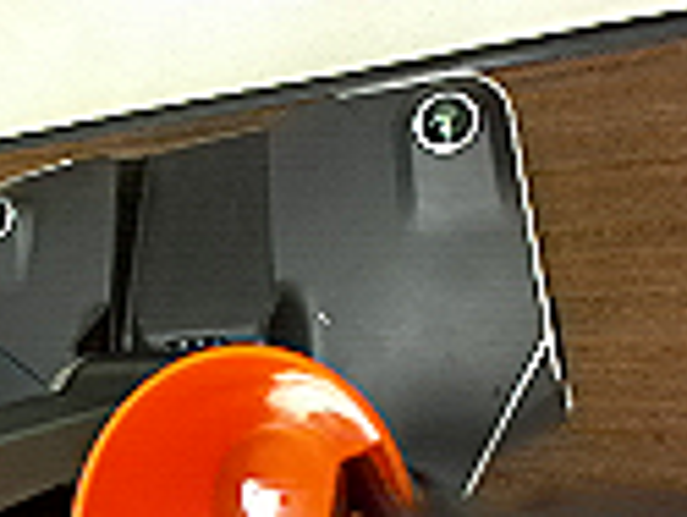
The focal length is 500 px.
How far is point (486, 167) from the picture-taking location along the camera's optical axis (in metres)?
0.432

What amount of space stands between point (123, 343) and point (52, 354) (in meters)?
0.092

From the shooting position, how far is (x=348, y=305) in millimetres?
441

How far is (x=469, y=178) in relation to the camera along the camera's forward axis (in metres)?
0.434

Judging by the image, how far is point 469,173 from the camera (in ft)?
1.425

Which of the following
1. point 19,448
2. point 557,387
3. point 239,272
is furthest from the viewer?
point 239,272

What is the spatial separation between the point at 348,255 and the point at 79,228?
1.078 ft

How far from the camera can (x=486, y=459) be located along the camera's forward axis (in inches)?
15.10

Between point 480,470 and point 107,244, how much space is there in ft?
1.423

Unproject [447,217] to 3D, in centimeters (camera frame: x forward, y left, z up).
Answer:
(43.4, -8.8, 3.5)

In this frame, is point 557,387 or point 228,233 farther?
point 228,233

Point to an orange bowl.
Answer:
(233, 442)

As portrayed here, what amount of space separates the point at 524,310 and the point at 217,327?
29.4cm

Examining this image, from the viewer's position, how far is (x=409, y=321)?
425 millimetres

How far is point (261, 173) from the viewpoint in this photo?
1.765 ft

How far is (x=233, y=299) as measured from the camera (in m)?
0.508

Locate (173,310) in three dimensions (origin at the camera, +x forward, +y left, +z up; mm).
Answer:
(528, 186, -57)

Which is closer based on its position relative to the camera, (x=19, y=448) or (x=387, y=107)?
(x=19, y=448)
